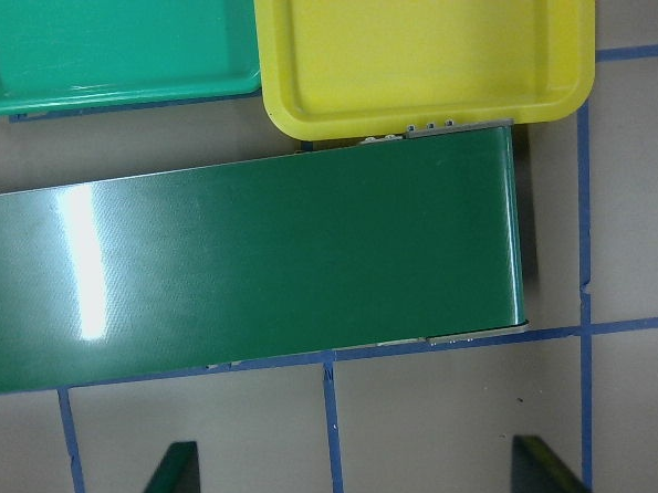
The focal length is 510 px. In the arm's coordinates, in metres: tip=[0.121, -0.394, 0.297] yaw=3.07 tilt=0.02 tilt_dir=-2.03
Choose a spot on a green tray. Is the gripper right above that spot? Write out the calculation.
Green tray: at (382, 242)
Where the gripper would land: (328, 313)
Offset right in the image ≈ 0.041 m
Offset up in the image ≈ 0.053 m
Image right, in the arm's axes = (cos(yaw), sin(yaw)) = (cos(3.07), sin(3.07)) = (-0.997, 0.072)
Image up, in the arm's axes = (-sin(yaw), cos(yaw)) = (-0.072, -0.997)
Move = offset right × image right + offset up × image up = 0.041 × (-0.997, 0.072) + 0.053 × (-0.072, -0.997) = (-0.045, -0.050) m
New position = tip + move = (0.121, -0.394) + (-0.045, -0.050) = (0.076, -0.444) m
Distance to move = √((-0.045)² + (-0.050)²) = 0.067 m
Lined up (within 0.02 m)? 0.067 ≥ 0.02, so no
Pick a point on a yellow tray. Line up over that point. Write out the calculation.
Yellow tray: at (352, 66)
Where the gripper would land: (328, 313)
Offset right in the image ≈ 0.027 m
Offset up in the image ≈ 0.199 m
Image right, in the arm's axes = (cos(yaw), sin(yaw)) = (cos(3.07), sin(3.07)) = (-0.997, 0.072)
Image up, in the arm's axes = (-sin(yaw), cos(yaw)) = (-0.072, -0.997)
Move = offset right × image right + offset up × image up = 0.027 × (-0.997, 0.072) + 0.199 × (-0.072, -0.997) = (-0.041, -0.196) m
New position = tip + move = (0.121, -0.394) + (-0.041, -0.196) = (0.080, -0.590) m
Distance to move = √((-0.041)² + (-0.196)²) = 0.200 m
Lined up already (within 0.02 m)? 0.200 ≥ 0.02, so no
